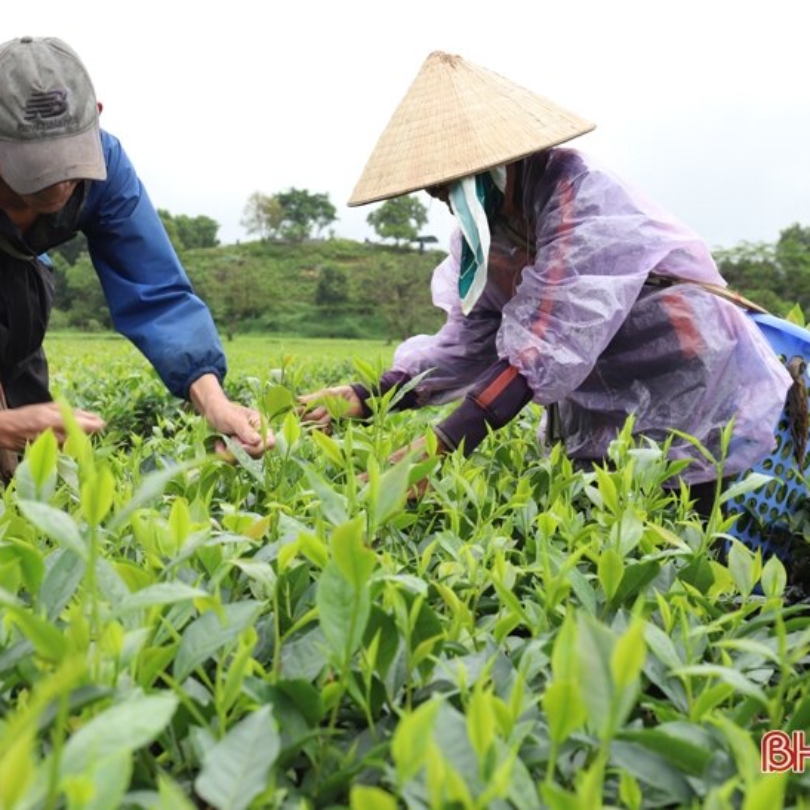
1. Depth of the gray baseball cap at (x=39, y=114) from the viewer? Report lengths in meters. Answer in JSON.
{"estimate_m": 2.30}
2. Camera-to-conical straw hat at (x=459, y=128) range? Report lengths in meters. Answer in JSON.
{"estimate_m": 2.46}
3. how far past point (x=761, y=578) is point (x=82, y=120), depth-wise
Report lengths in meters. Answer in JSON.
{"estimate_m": 0.70}
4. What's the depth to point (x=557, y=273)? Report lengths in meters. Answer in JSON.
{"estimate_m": 2.40}
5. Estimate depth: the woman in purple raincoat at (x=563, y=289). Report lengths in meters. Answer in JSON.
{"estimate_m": 2.39}
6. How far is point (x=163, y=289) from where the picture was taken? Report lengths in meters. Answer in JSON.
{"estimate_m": 2.70}
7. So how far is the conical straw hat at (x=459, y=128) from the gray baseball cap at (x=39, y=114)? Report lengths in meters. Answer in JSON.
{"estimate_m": 0.67}
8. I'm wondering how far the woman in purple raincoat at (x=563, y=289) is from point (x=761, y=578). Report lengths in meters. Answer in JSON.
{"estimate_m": 0.83}
